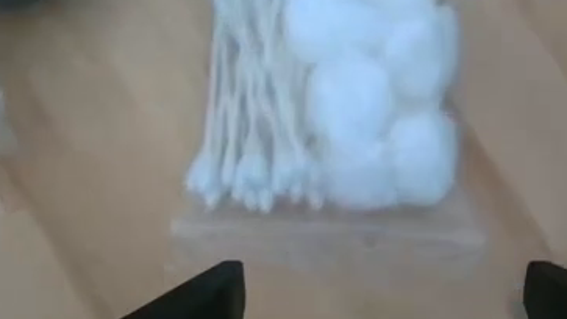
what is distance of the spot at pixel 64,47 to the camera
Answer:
177 millimeters
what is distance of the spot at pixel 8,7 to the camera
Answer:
178 millimeters
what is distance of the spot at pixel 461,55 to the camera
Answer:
183 millimeters
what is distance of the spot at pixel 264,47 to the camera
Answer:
163 millimeters
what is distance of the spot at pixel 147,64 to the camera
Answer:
176 millimeters
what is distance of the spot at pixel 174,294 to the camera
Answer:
88 millimeters
